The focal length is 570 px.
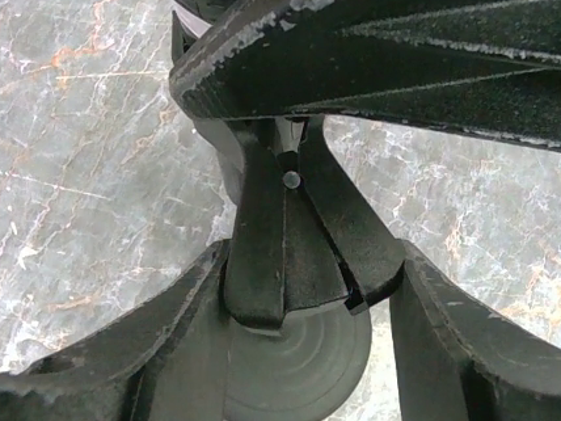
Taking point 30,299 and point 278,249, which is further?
point 30,299

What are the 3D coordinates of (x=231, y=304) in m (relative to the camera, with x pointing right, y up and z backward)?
(-0.010, -0.019, -0.116)

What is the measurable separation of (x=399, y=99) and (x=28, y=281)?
299mm

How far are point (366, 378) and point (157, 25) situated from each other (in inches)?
14.64

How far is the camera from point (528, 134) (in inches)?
3.64

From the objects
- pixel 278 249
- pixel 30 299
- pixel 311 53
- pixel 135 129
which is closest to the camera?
pixel 311 53

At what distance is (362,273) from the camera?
0.400 ft

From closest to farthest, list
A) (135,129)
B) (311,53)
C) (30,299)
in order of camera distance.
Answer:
1. (311,53)
2. (30,299)
3. (135,129)

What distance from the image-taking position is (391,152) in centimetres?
37.3

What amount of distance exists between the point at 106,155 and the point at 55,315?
100mm

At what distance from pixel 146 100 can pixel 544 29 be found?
33.0 cm

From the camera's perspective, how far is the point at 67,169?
360mm

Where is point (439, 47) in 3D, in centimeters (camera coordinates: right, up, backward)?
(2.3, 2.3, -7.8)

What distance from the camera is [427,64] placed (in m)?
0.088

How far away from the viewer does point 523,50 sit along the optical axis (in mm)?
74

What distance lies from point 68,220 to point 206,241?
83 millimetres

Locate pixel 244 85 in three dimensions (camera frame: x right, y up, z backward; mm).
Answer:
(-6, 20, -92)

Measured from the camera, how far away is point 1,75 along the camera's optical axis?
1.236 ft

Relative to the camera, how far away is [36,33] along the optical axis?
38.7 cm

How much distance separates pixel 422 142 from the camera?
376mm

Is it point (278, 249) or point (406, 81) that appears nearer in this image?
point (406, 81)

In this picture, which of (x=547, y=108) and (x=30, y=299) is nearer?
(x=547, y=108)
